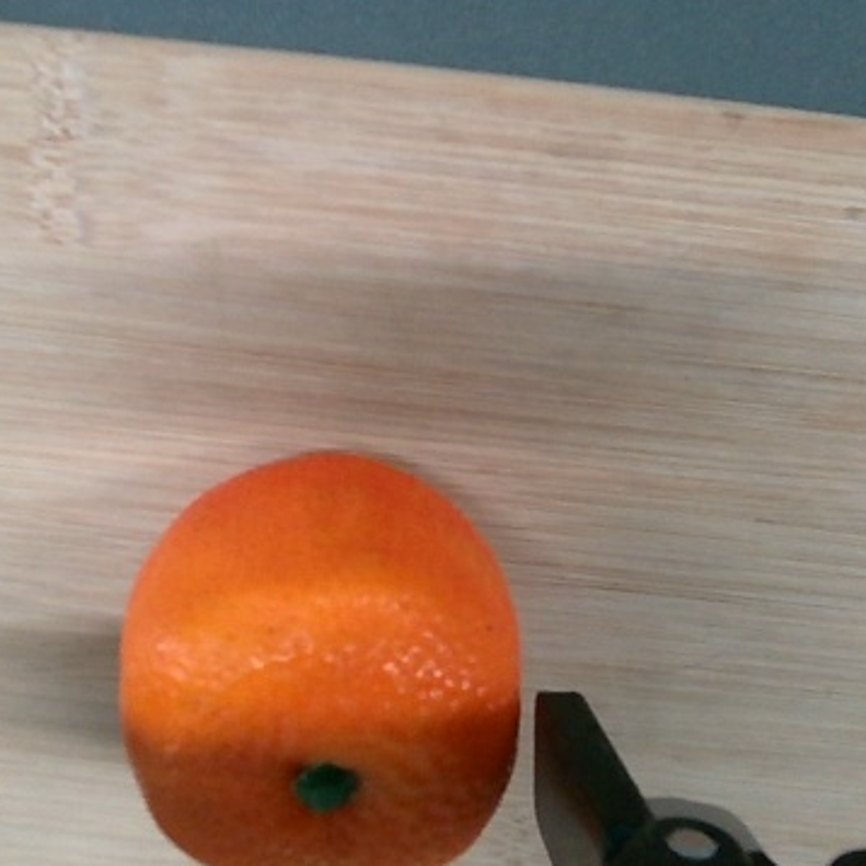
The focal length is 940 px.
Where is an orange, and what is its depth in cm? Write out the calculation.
Pixel: (322, 659)
Endpoints: (119, 673), (521, 673)
Size in the image = 521 - 119 = 402 px
Physical size: about 6.2 cm
Distance from the camera = focal length * physical size / size in the image = 940 * 6.2 / 402 = 14.5 cm
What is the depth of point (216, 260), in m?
0.164
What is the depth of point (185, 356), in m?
0.170
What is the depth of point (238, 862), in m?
0.144
